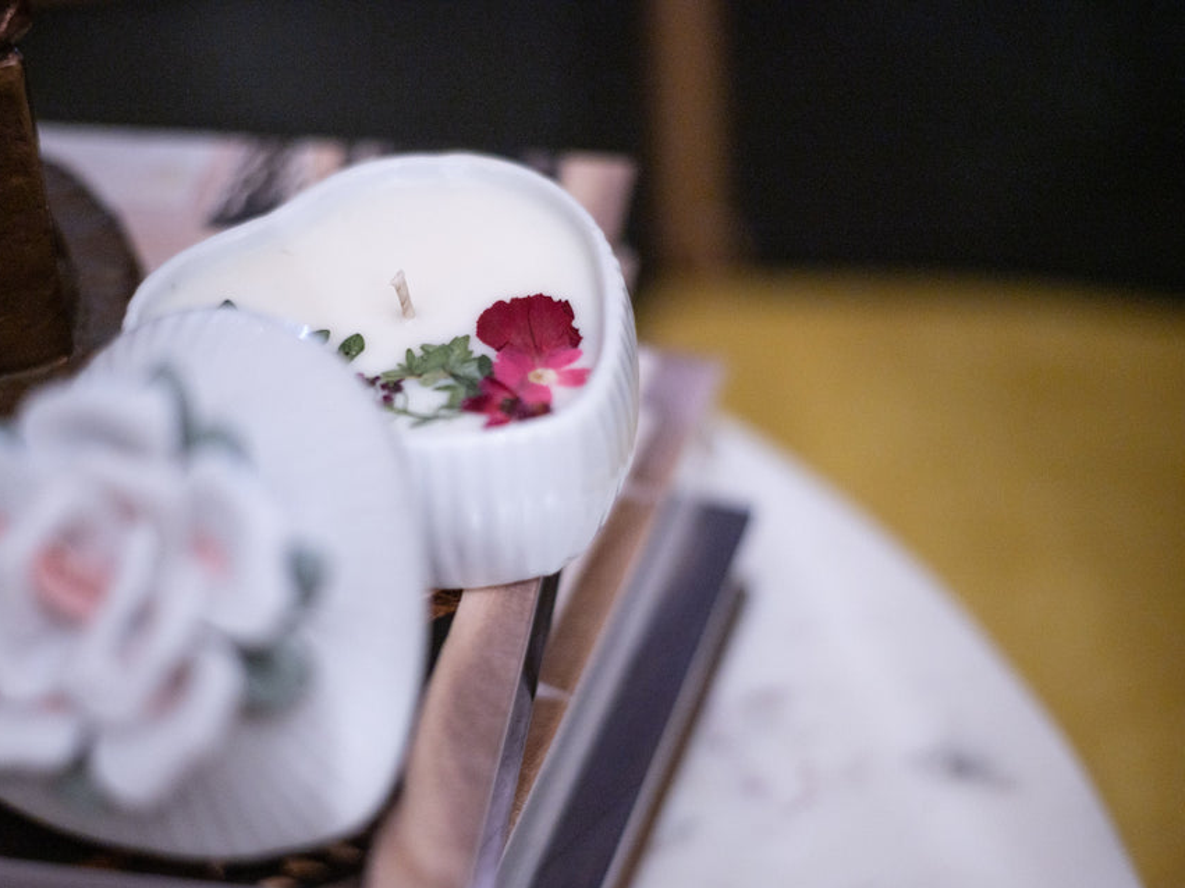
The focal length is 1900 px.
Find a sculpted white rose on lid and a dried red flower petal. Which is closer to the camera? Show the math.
Sculpted white rose on lid: at (170, 595), depth ≈ 28.2 cm
Dried red flower petal: at (529, 324), depth ≈ 35.2 cm
Comparison: 28.2 < 35.2
Closer: sculpted white rose on lid
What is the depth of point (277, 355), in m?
0.315
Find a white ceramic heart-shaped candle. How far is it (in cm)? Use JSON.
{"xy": [456, 343], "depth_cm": 35.5}
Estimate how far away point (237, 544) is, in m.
0.286
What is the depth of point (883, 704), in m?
0.475
